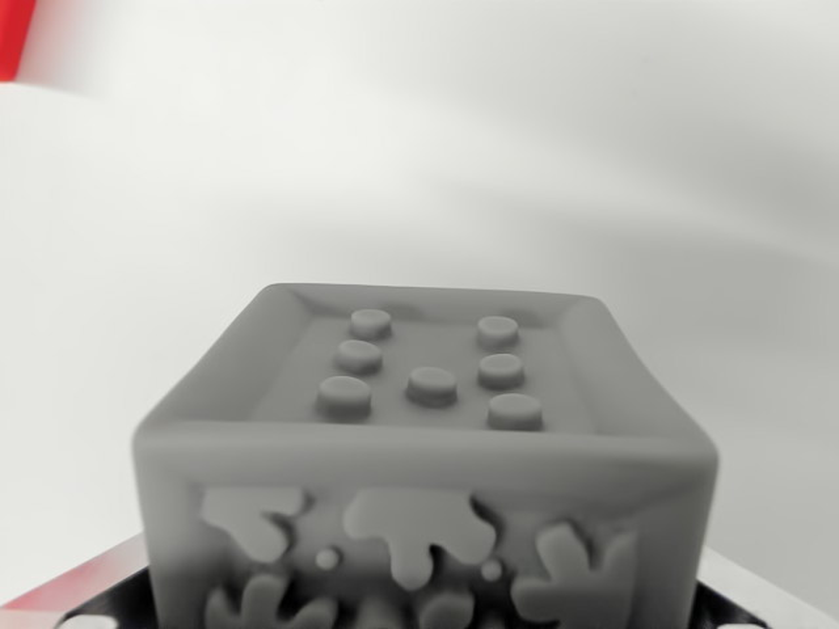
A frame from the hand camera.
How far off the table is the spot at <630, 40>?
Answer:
Its height is 0 mm.
